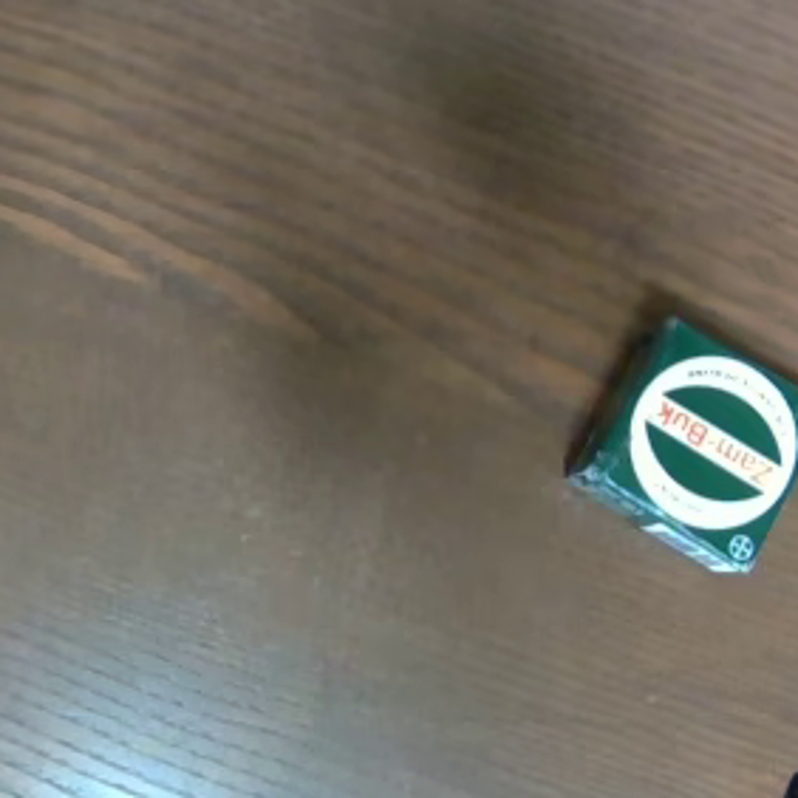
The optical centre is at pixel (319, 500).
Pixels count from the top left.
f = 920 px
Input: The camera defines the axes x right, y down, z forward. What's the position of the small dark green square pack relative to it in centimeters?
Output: (12.1, -1.4, 29.8)
